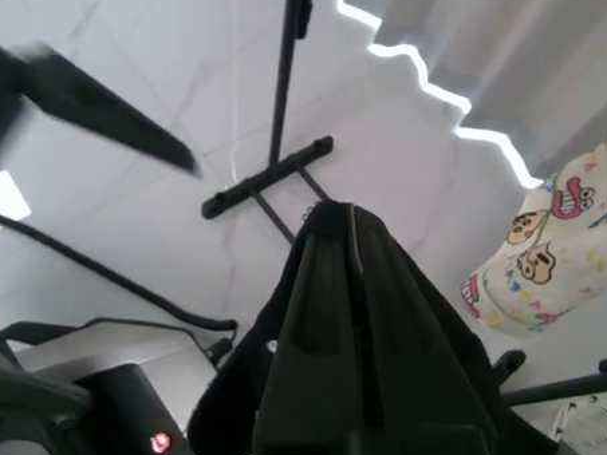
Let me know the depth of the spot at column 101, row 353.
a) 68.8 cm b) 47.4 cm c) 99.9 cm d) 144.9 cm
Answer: a)
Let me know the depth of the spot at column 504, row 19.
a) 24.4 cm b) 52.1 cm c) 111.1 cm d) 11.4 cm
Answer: c)
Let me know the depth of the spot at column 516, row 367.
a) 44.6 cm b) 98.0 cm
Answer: b)
